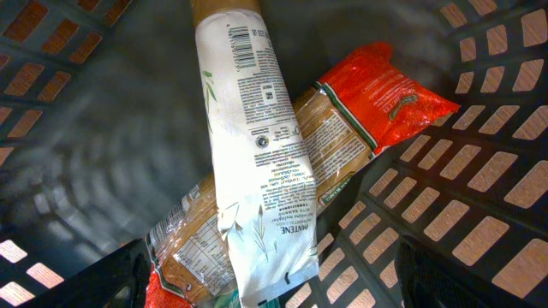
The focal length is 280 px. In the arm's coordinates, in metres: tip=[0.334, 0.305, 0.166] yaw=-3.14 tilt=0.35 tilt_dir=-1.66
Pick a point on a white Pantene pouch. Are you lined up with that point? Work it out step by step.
White Pantene pouch: at (257, 162)
Spot straight below the gripper: (269, 192)
Offset right in the picture ≈ -0.007 m
Offset up in the picture ≈ 0.019 m
Picture right, in the arm's axes = (cos(yaw), sin(yaw)) = (cos(-3.14), sin(-3.14)) = (-1.000, -0.002)
Picture up, in the arm's axes = (-sin(yaw), cos(yaw)) = (0.002, -1.000)
Move = offset right * picture right + offset up * picture up = -0.007 * (-1.000, -0.002) + 0.019 * (0.002, -1.000) = (0.007, -0.019) m
Target = tip + move = (0.334, 0.305) + (0.007, -0.019) = (0.341, 0.286) m
Length of the move = sqrt(0.007^2 + (-0.019)^2) = 0.02025 m
Lined up (within 0.02 m)? 0.02025 >= 0.02, so no
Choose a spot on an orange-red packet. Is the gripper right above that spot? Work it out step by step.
Orange-red packet: at (360, 111)
Spot straight below the gripper: (269, 192)
Offset right in the picture ≈ 0.062 m
Offset up in the picture ≈ 0.053 m
Picture right, in the arm's axes = (cos(yaw), sin(yaw)) = (cos(-3.14), sin(-3.14)) = (-1.000, -0.002)
Picture up, in the arm's axes = (-sin(yaw), cos(yaw)) = (0.002, -1.000)
Move = offset right * picture right + offset up * picture up = 0.062 * (-1.000, -0.002) + 0.053 * (0.002, -1.000) = (-0.062, -0.053) m
Target = tip + move = (0.334, 0.305) + (-0.062, -0.053) = (0.272, 0.252) m
Length of the move = sqrt((-0.062)^2 + (-0.053)^2) = 0.082 m
Lined up (within 0.02 m)? 0.082 >= 0.02, so no
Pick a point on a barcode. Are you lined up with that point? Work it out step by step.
Barcode: at (242, 43)
Spot straight below the gripper: (269, 192)
Offset right in the picture ≈ -0.017 m
Offset up in the picture ≈ 0.094 m
Picture right, in the arm's axes = (cos(yaw), sin(yaw)) = (cos(-3.14), sin(-3.14)) = (-1.000, -0.002)
Picture up, in the arm's axes = (-sin(yaw), cos(yaw)) = (0.002, -1.000)
Move = offset right * picture right + offset up * picture up = -0.017 * (-1.000, -0.002) + 0.094 * (0.002, -1.000) = (0.017, -0.094) m
Target = tip + move = (0.334, 0.305) + (0.017, -0.094) = (0.351, 0.211) m
Length of the move = sqrt(0.017^2 + (-0.094)^2) = 0.096 m
Lined up (within 0.02 m)? 0.096 >= 0.02, so no
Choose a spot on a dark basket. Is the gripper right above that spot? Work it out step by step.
Dark basket: at (479, 214)
Spot straight below the gripper: (269, 192)
Offset right in the picture ≈ 0.108 m
Offset up in the picture ≈ -0.001 m
Picture right, in the arm's axes = (cos(yaw), sin(yaw)) = (cos(-3.14), sin(-3.14)) = (-1.000, -0.002)
Picture up, in the arm's axes = (-sin(yaw), cos(yaw)) = (0.002, -1.000)
Move = offset right * picture right + offset up * picture up = 0.108 * (-1.000, -0.002) + (-0.001) * (0.002, -1.000) = (-0.108, 0.001) m
Target = tip + move = (0.334, 0.305) + (-0.108, 0.001) = (0.226, 0.306) m
Length of the move = sqrt((-0.108)^2 + 0.001^2) = 0.108 m
Lined up (within 0.02 m)? 0.108 >= 0.02, so no
